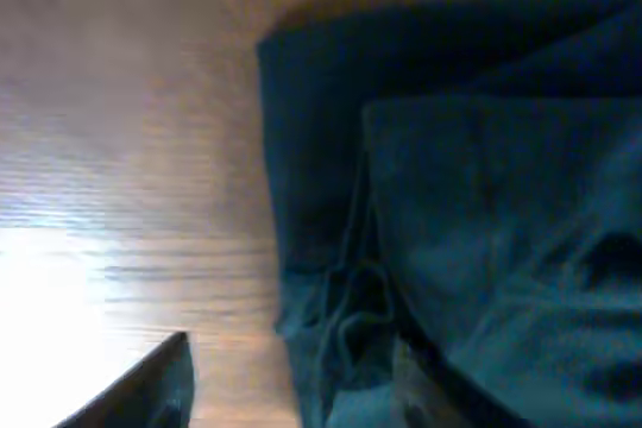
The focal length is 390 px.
Measured sideways from the fingers, the position of the T-shirt at pixel (485, 203) is 0.06m right.
The gripper's vertical error to the T-shirt at pixel (485, 203), expressed in its own frame, is 0.02m up.
Only counting the approach direction, the T-shirt at pixel (485, 203) is forward of the fingertip plane by 0.04m.
